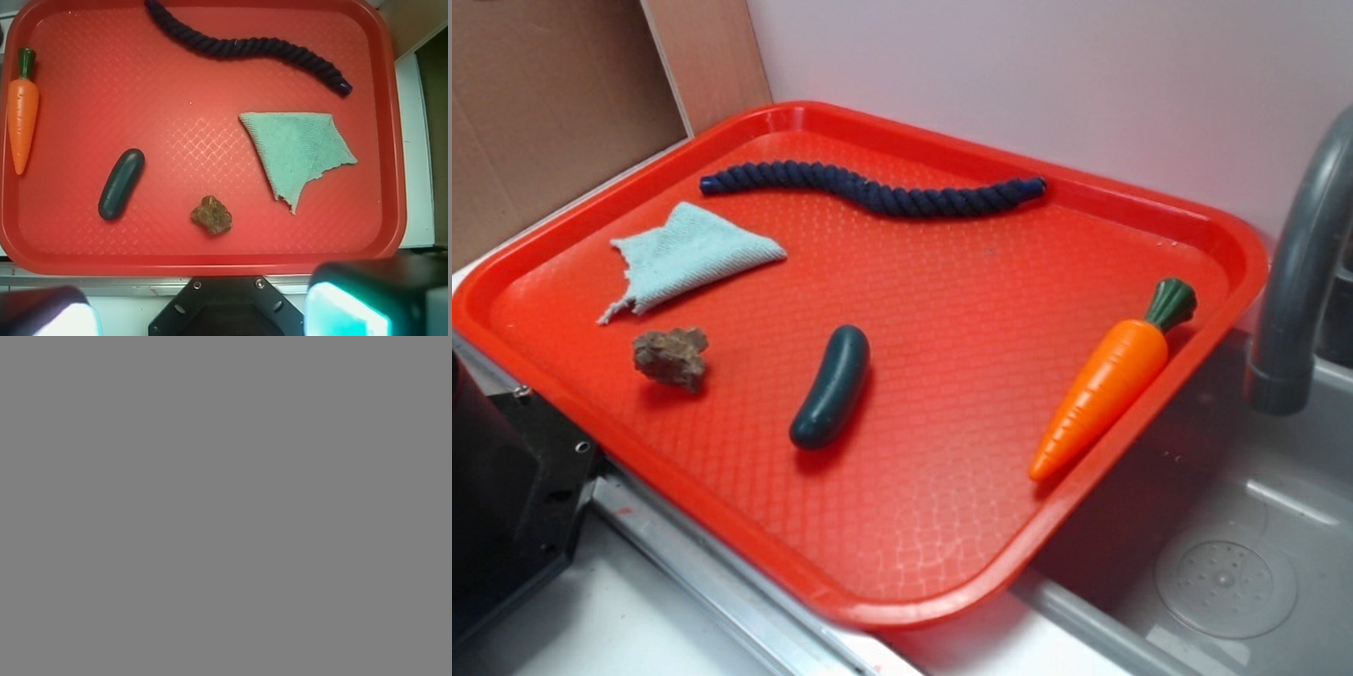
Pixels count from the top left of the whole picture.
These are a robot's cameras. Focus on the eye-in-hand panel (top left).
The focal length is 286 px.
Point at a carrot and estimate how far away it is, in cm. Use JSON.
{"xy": [23, 111], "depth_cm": 26.6}
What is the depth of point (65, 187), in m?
0.284
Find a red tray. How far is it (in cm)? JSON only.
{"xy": [202, 250], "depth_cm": 28.3}
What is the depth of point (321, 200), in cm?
29.1
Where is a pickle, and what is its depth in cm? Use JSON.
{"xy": [121, 184], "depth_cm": 26.7}
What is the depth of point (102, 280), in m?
0.276
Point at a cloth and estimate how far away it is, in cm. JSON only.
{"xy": [299, 152], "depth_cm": 28.7}
